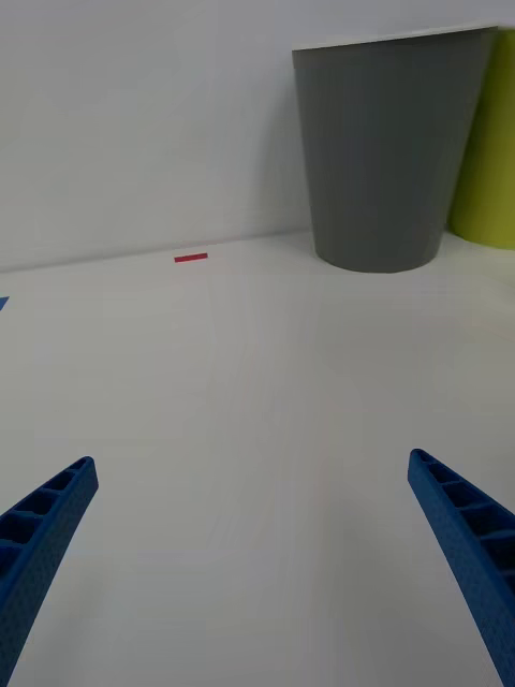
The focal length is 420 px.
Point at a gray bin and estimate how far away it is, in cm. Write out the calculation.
Pixel: (381, 151)
Edge pixels: (394, 35), (420, 266)
Size in pixels = √((420 − 394)² + (266 − 35)²) = 232 px
True size ≈ 23.9 cm
Distance from the camera = focal length × true size / size in pixels = 420 × 23.9 / 232 = 43.3 cm
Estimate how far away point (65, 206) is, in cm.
56.4
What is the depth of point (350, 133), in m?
0.411
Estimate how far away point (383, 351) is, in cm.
37.6
